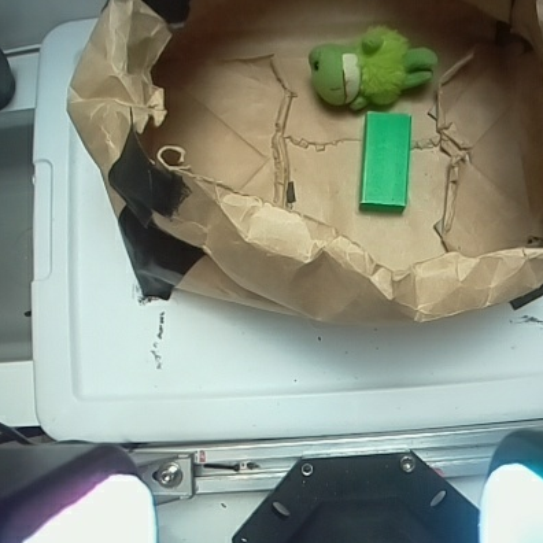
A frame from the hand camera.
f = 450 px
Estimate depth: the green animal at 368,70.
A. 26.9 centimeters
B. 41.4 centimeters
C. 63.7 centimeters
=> A.
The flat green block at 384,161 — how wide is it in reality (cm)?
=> 2.9 centimeters.
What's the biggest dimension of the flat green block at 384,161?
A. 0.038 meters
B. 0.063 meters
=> B.
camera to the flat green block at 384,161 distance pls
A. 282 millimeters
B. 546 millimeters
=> A.
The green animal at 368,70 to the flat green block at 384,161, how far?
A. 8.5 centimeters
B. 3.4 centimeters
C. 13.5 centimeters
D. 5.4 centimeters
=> D.
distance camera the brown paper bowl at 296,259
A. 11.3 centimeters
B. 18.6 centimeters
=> B.
